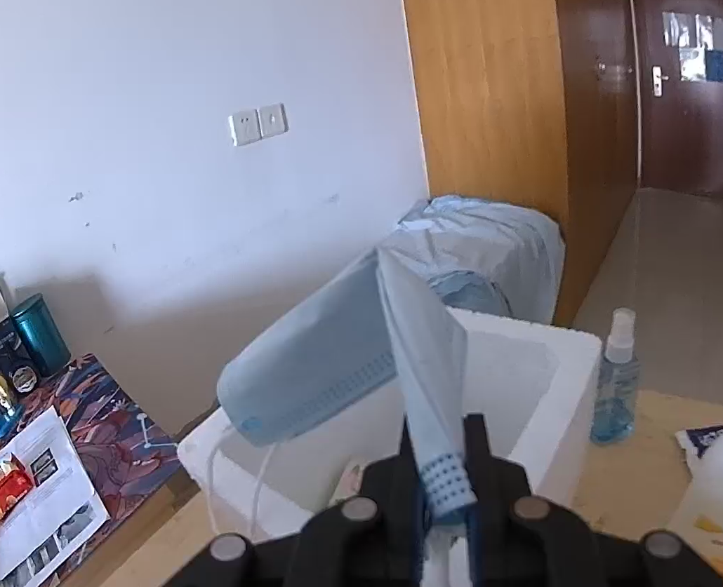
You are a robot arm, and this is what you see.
How far does the surface at (492, 25) lie from the point of view of this shot in metres? Return JSON.

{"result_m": 1.23}

What's the depth of the surface at (198, 116) in this frame in metres? Return JSON.

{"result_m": 0.94}

Q: distance between the surface at (198, 116) and the surface at (433, 435) in metres? Return JSON.

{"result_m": 1.06}

Check whether the distance from the camera to the surface at (717, 351) is below 1 metre. Return JSON.

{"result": false}

What's the camera depth reading for the surface at (485, 44) in metres? Return JSON.

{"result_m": 1.28}

How far does the surface at (676, 127) lie from the point of view of this shot in metres? Return JSON.

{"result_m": 2.69}

